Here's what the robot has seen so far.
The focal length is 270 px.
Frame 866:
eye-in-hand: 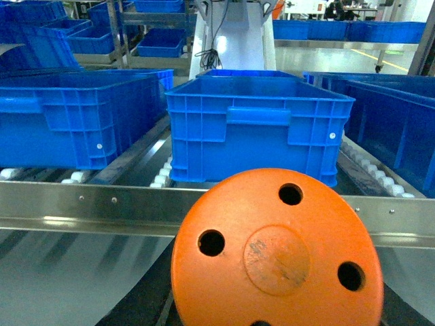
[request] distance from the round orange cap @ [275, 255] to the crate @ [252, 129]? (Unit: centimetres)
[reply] 40.2
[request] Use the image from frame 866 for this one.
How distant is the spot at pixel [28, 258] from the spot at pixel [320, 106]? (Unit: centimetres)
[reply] 91.2
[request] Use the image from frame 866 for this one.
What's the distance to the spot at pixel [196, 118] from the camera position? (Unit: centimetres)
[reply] 45.6
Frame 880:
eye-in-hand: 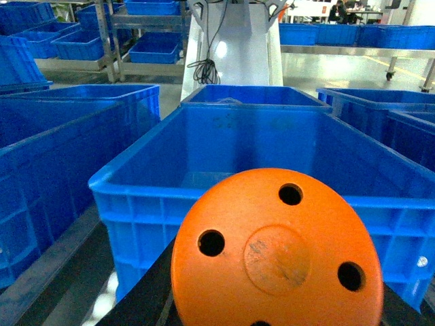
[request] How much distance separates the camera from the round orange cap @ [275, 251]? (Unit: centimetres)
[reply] 6.7
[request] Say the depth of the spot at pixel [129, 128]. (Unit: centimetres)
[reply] 75.1
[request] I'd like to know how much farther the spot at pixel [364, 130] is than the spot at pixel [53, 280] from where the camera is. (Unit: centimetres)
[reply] 35.2
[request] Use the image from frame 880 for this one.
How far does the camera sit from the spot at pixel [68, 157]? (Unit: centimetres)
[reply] 42.3
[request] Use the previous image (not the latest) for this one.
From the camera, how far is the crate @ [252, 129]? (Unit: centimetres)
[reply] 46.1
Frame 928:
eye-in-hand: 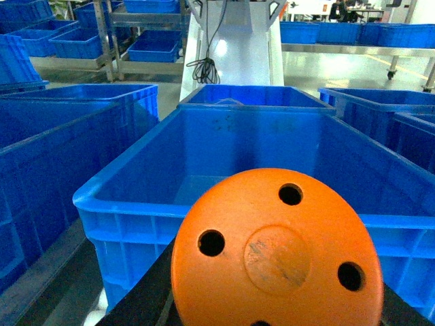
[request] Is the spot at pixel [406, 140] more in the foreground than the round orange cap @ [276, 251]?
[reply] nope
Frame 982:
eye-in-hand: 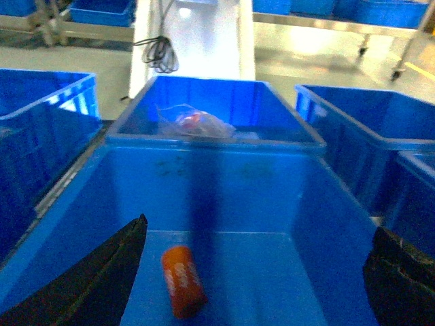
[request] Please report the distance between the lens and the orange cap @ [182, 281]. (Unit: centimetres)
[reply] 33.3
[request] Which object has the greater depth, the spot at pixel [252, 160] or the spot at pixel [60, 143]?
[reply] spot at pixel [60, 143]
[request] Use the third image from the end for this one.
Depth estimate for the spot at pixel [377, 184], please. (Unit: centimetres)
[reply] 34.8
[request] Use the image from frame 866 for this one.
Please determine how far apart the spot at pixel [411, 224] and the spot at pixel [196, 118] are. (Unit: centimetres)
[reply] 41.3
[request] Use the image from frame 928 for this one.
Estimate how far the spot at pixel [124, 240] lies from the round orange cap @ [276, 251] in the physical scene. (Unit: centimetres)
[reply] 16.2
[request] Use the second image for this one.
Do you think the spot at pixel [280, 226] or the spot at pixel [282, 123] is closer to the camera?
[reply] spot at pixel [280, 226]
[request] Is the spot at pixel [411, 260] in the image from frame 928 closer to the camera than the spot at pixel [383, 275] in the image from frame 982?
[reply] nope
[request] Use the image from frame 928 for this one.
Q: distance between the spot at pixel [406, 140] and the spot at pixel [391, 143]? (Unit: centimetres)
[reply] 5.5
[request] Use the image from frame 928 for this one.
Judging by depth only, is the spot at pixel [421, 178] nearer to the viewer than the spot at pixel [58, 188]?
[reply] yep
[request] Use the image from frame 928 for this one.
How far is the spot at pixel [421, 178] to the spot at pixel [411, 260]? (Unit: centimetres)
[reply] 10.4
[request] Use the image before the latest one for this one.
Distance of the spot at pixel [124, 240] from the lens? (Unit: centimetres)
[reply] 20.2
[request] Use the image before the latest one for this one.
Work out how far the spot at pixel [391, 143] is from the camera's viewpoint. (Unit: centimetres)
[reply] 59.9
